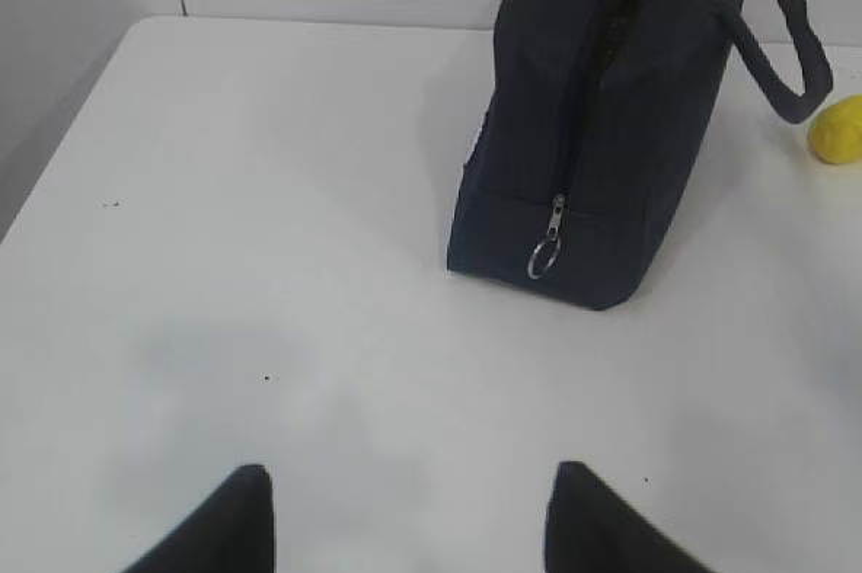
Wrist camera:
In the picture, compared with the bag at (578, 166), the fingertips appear lower.
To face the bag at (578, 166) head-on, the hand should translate 3.2 inches to the right and 1.0 inches up.
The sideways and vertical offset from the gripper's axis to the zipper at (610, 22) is 3.5 inches to the right and 3.4 inches up.
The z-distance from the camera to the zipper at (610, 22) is 12.5 inches.
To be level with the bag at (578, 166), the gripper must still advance 9.6 inches.
